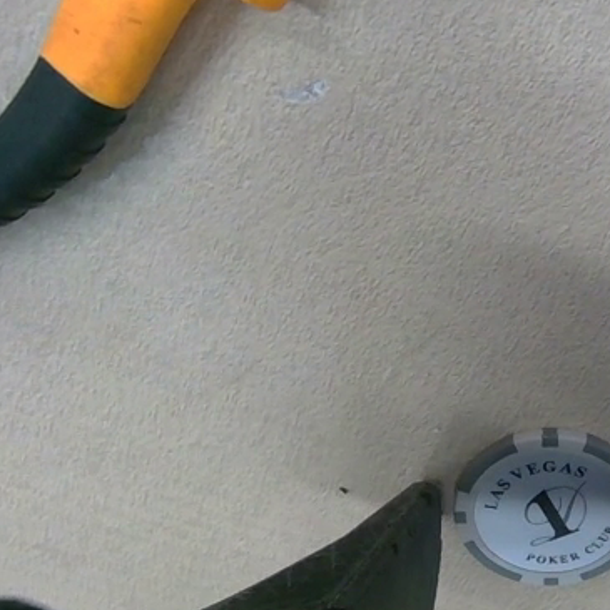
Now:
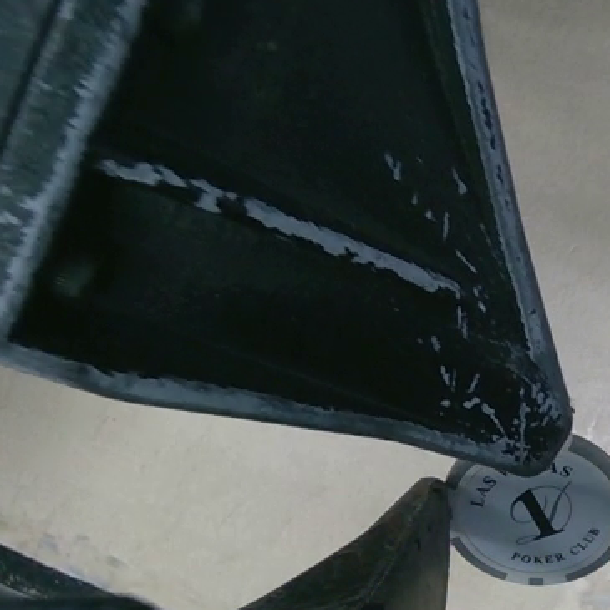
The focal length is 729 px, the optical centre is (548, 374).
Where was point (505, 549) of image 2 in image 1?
moved
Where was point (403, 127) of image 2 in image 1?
moved
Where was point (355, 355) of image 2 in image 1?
moved
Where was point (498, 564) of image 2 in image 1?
moved
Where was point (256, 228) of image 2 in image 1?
moved
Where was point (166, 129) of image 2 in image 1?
moved
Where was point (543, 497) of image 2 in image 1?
moved
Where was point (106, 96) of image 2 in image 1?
moved
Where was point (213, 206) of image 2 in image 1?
moved
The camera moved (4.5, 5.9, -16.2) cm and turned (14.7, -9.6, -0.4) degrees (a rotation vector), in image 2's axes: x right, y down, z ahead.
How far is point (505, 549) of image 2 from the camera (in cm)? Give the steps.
Same point in image 1: it moved, so can't triangulate
Depth ≈ 15.6 cm
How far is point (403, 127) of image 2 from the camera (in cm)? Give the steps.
Same point in image 1: it moved, so can't triangulate
Depth ≈ 8.8 cm
